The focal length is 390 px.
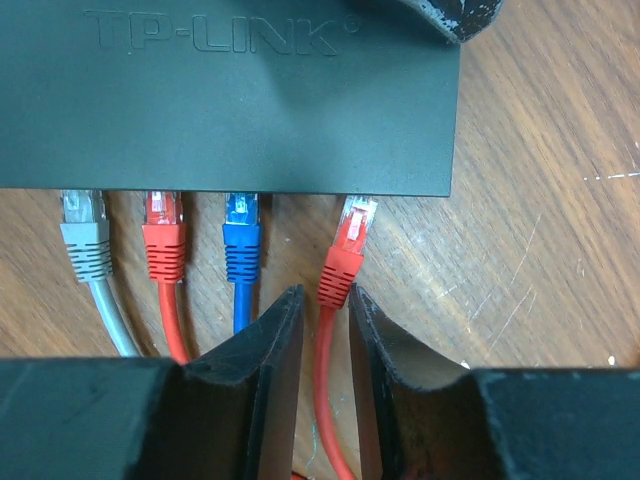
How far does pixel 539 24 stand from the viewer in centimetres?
15.0

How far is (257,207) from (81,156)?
0.193 ft

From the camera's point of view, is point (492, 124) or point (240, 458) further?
point (492, 124)

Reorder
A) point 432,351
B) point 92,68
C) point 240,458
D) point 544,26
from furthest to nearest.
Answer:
1. point 544,26
2. point 92,68
3. point 432,351
4. point 240,458

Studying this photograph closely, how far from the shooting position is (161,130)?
4.93 inches

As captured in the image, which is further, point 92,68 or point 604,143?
point 604,143

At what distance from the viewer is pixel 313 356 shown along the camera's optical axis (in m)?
0.17

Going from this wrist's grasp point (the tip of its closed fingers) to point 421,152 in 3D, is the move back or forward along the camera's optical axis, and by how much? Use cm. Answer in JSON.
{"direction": "back", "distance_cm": 1.9}

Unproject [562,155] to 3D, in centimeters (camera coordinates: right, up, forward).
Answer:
(9.6, 3.7, 15.9)

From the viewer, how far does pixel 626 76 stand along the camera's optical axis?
0.509 feet

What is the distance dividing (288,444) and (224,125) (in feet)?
0.32

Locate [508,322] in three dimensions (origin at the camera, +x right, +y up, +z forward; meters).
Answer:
(0.078, -0.033, 0.170)

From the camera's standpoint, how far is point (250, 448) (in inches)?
2.47

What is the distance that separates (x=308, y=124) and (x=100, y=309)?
103 mm

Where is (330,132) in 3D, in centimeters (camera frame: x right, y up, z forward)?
(0.1, 3.7, 12.8)

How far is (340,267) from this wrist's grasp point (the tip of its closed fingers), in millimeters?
12

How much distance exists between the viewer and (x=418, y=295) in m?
0.17

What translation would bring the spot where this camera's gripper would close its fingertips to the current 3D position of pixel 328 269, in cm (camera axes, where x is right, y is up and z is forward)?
(0.2, 0.9, -0.1)

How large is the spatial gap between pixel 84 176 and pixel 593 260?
0.654 ft

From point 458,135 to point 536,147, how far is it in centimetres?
3.3

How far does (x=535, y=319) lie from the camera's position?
0.17 metres

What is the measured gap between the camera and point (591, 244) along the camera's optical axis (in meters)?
0.17

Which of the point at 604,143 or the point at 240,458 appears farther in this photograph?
the point at 604,143

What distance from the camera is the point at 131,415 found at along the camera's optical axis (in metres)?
0.03

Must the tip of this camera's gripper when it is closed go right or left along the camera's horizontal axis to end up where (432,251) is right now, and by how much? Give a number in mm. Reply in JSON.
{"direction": "right", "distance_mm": 45}

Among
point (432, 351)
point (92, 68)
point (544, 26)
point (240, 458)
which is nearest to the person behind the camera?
point (240, 458)

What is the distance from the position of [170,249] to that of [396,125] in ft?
0.30
